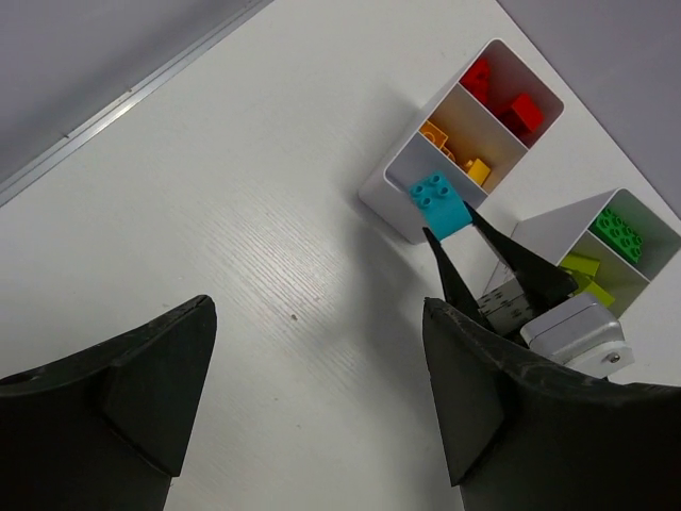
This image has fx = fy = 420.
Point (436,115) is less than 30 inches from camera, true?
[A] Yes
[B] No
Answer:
A
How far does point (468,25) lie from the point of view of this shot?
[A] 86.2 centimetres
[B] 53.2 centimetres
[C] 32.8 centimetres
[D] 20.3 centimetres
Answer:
B
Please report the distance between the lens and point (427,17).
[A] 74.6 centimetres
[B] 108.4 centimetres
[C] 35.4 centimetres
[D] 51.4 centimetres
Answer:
D
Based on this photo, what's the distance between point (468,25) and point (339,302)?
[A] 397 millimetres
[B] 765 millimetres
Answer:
A
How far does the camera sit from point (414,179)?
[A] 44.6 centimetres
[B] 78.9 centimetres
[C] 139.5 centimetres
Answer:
A
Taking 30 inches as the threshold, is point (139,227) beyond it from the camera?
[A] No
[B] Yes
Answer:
A
